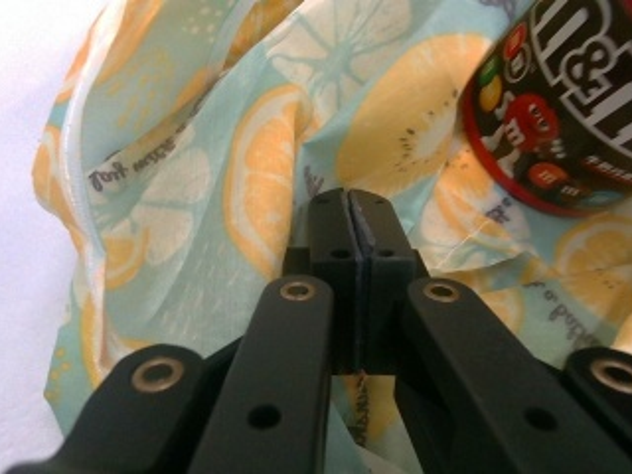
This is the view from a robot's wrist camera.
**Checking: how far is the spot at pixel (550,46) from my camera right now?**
97 mm

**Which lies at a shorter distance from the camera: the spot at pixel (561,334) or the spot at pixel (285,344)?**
the spot at pixel (285,344)

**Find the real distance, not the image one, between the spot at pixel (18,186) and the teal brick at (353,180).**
I can't tell, because I don't see any teal brick.

